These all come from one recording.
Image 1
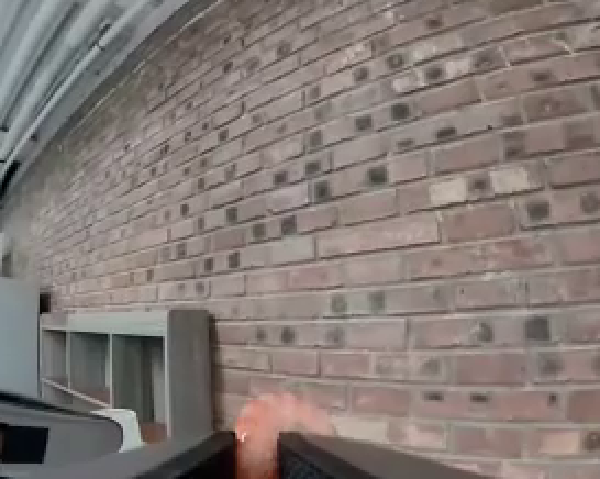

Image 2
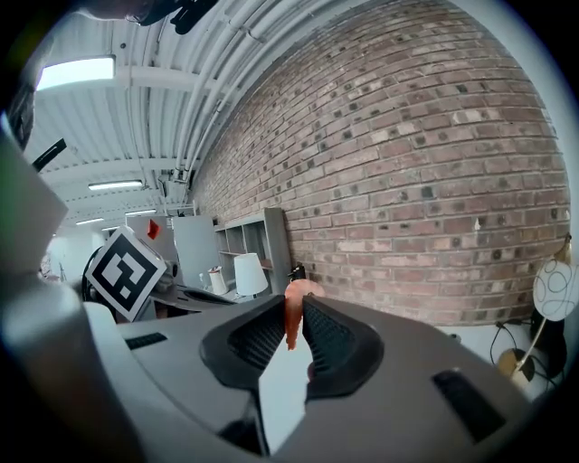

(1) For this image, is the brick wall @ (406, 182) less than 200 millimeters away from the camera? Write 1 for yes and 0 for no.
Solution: 0
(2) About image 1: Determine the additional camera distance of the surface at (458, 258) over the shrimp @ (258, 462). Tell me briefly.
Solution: 433 millimeters farther.
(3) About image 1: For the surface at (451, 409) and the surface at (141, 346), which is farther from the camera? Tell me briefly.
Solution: The surface at (141, 346), by depth.
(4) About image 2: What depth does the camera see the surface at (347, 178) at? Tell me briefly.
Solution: Roughly 520 millimeters from the viewpoint.
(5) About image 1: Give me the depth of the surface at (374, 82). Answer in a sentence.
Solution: Its depth is about 665 millimeters.
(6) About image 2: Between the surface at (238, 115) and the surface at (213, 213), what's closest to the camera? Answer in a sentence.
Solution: The surface at (238, 115) is closer.
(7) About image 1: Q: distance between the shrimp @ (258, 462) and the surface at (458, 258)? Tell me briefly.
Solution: About 514 millimeters, straight-line.
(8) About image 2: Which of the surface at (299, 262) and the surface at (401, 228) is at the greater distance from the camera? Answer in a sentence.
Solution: That's the surface at (299, 262).
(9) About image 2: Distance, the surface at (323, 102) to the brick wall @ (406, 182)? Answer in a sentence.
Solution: My estimate is 527 millimeters.
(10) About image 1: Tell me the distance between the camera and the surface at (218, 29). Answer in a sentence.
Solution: Its depth is about 990 millimeters.
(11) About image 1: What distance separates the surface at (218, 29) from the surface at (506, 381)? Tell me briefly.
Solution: 1199 millimeters or so.
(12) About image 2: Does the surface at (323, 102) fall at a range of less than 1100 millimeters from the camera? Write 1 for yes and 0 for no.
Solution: 1
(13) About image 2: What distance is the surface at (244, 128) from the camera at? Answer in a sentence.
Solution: Its depth is about 977 millimeters.
